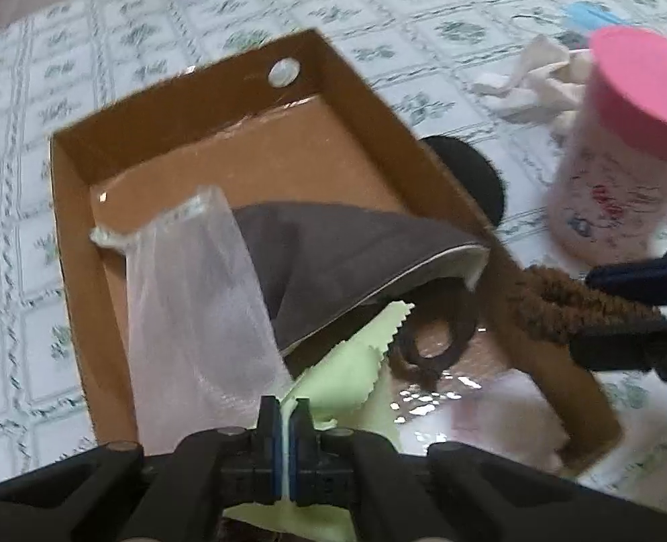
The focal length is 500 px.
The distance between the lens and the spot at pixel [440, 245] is 0.235 m.
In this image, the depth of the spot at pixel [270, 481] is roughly 0.102 m.
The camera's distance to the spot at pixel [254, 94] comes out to 0.368 m.
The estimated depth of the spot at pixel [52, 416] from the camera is 0.266 m.
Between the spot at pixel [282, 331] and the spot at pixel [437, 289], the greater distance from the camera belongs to the spot at pixel [437, 289].
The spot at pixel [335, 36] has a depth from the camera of 0.444 m.
